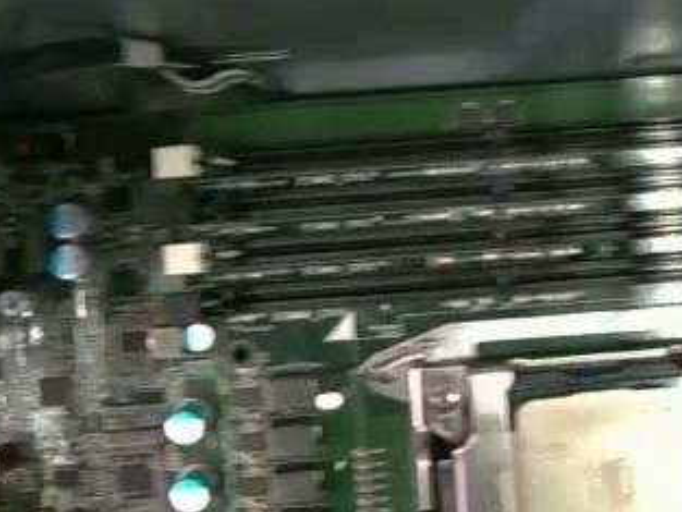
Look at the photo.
camera to the surface at column 236, row 136 distance pls
Answer: 19.4 cm
closest to cam between the surface at column 515, row 86 and the surface at column 112, row 20?
Answer: The surface at column 112, row 20
Estimate how far the surface at column 306, row 55 lies from the surface at column 236, row 136 in the physical scene.
Answer: 3.3 cm
From this vantage point, how far off is the surface at column 471, row 83?
Answer: 19.4 cm
How much distance separates the camera from the surface at column 306, row 55?
Answer: 16.8 cm
Depth of the surface at column 571, row 51 from the viewer?
Answer: 16.7 cm
